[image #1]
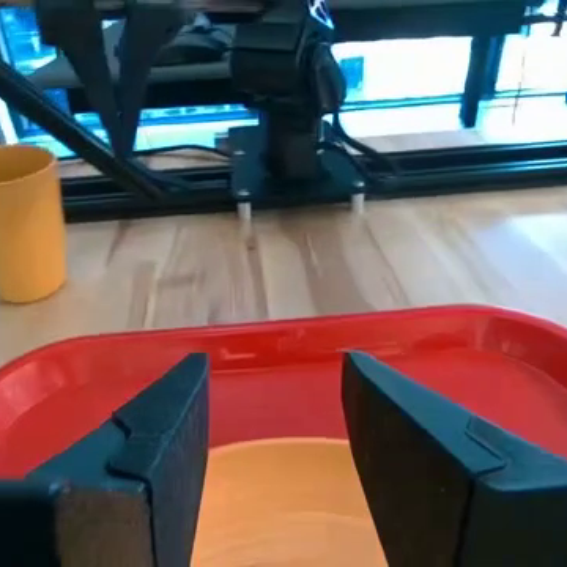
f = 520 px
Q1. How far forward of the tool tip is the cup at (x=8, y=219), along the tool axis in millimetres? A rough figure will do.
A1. 260 mm

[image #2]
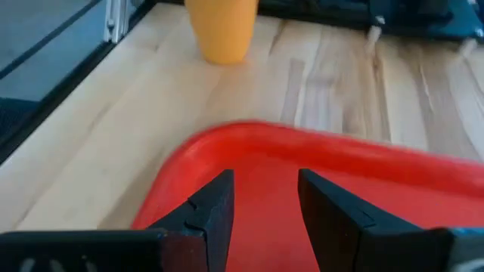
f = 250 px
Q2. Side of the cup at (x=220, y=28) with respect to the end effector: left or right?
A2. left

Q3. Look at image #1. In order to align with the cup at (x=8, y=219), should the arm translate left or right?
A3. left

